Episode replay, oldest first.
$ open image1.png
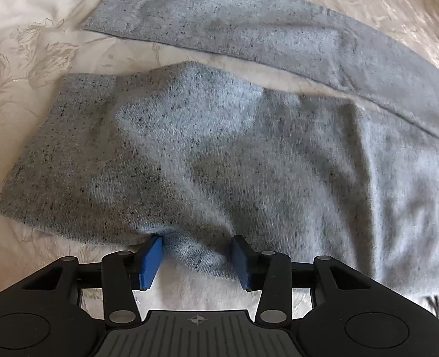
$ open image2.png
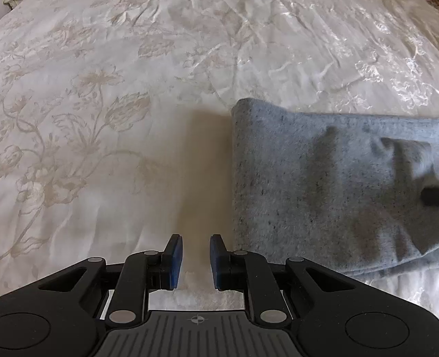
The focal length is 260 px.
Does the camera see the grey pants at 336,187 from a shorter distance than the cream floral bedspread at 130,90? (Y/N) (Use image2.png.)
Y
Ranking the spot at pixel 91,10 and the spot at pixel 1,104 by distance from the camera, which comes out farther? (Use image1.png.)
spot at pixel 91,10
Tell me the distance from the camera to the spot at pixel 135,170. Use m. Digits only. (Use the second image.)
0.221
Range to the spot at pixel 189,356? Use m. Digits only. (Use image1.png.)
0.047
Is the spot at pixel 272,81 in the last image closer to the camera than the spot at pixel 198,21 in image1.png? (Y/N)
N
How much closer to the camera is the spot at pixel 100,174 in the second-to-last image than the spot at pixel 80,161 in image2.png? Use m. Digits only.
0.085
